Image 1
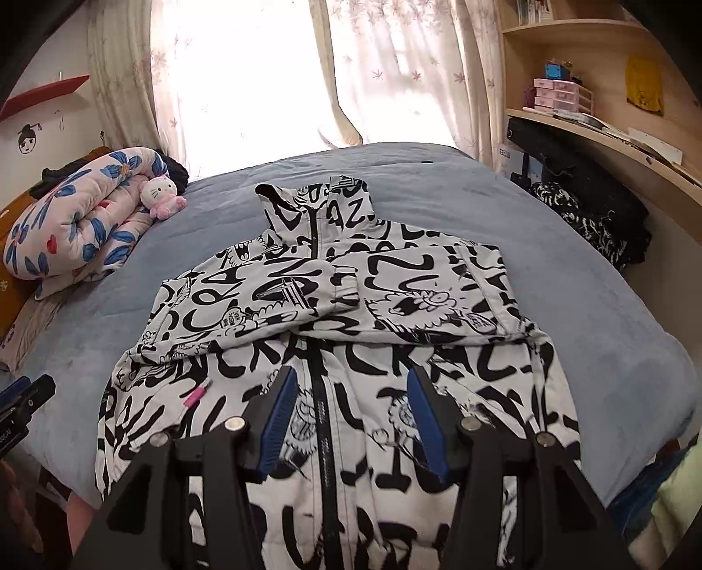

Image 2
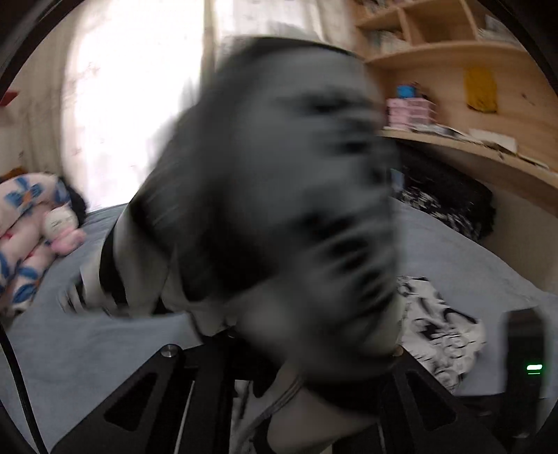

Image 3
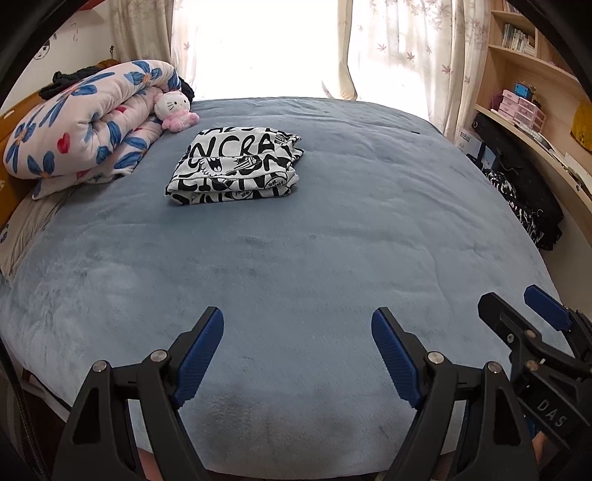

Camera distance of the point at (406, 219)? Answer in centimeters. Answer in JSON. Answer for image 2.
{"result_cm": 55.8}

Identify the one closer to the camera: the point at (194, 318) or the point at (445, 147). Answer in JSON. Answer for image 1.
{"result": "point at (194, 318)"}

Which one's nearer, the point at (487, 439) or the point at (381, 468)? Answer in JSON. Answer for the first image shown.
{"result": "point at (487, 439)"}

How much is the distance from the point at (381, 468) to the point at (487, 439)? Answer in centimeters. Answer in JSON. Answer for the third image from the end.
{"result_cm": 15.4}

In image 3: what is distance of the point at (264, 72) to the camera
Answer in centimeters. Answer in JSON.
{"result_cm": 111.8}

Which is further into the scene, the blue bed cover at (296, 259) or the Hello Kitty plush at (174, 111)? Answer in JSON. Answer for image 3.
{"result": "Hello Kitty plush"}

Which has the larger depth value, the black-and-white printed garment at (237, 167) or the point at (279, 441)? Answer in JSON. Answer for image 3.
{"result": "black-and-white printed garment at (237, 167)"}

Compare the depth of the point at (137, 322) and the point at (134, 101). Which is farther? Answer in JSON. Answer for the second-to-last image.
{"result": "point at (134, 101)"}

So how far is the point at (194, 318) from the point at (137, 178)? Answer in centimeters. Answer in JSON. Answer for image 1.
{"result_cm": 89.9}

